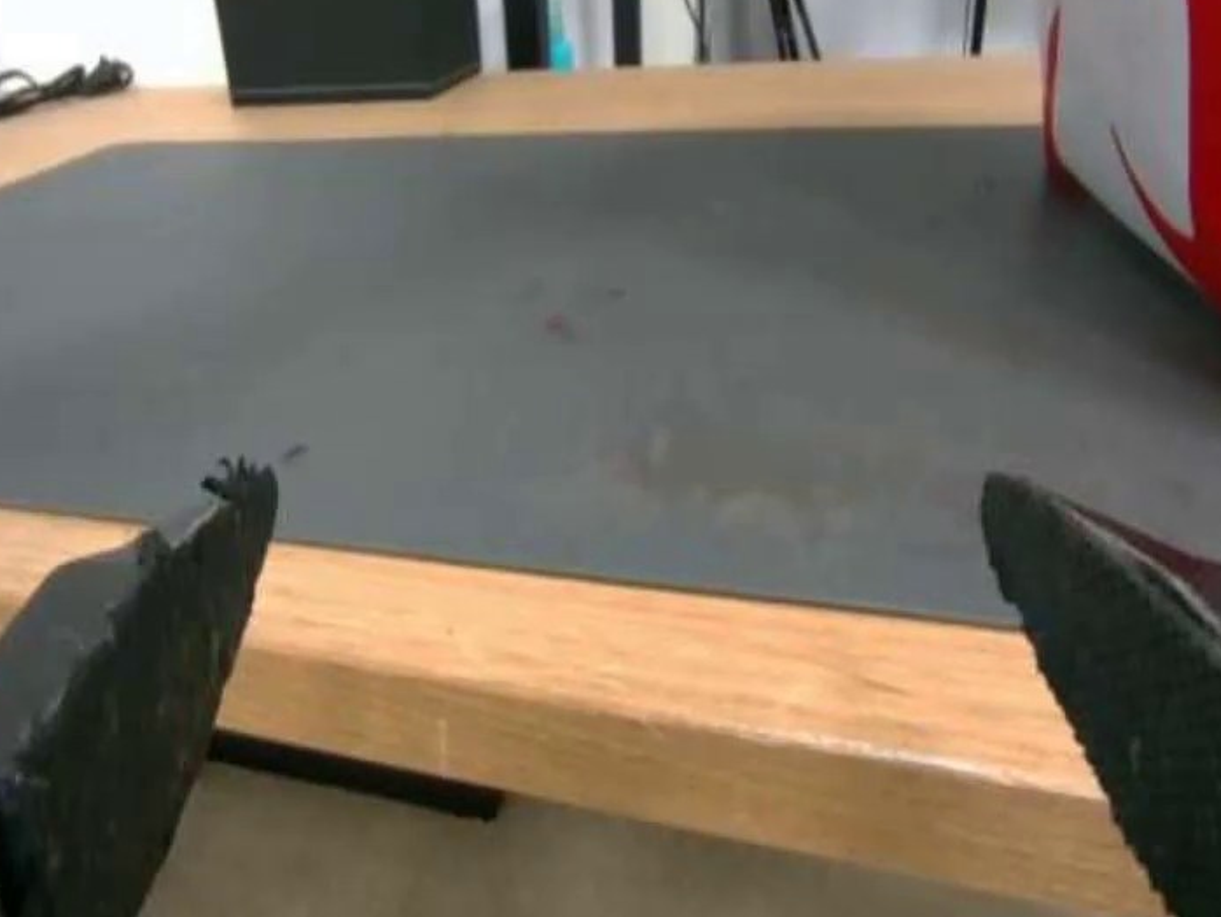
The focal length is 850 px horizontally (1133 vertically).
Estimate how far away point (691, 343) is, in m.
0.301
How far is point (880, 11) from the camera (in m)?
2.637
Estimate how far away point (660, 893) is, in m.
1.085
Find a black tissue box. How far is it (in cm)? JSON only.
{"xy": [348, 20], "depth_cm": 71.5}
